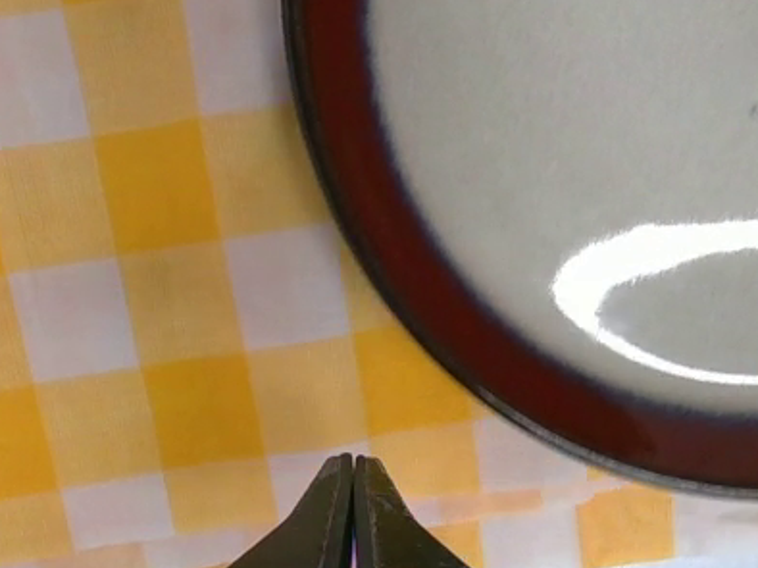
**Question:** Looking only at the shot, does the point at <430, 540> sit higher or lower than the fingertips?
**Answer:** lower

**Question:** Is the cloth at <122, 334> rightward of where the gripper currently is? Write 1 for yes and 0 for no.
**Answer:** 0

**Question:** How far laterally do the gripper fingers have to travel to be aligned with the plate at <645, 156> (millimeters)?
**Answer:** 64 to the right

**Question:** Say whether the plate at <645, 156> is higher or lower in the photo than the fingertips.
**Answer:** higher

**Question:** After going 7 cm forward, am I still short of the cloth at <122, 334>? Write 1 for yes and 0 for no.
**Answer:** 0

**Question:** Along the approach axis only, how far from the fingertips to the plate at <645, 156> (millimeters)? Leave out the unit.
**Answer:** 52

